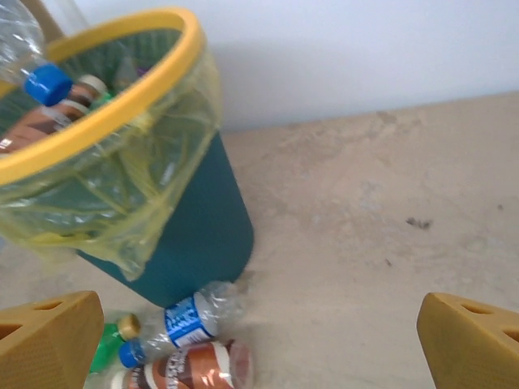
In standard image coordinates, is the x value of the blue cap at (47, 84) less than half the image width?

yes

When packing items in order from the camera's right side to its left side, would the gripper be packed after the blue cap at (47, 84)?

no

